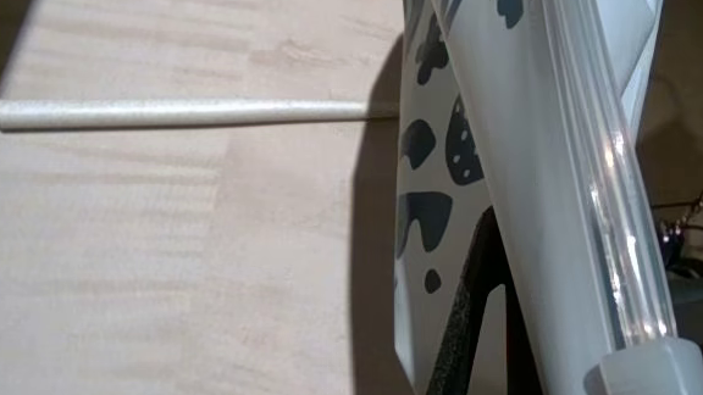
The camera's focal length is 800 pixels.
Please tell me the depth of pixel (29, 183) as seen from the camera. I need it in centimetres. Estimated at 27.8 cm.
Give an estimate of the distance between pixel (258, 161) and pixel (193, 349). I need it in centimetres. It comes to 7.1 cm.
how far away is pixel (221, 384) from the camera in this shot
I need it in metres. It's roughly 0.251 m from the lens.
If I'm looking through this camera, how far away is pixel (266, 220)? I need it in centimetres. About 28.0 cm.
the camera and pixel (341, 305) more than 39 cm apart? nope
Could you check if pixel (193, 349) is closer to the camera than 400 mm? yep
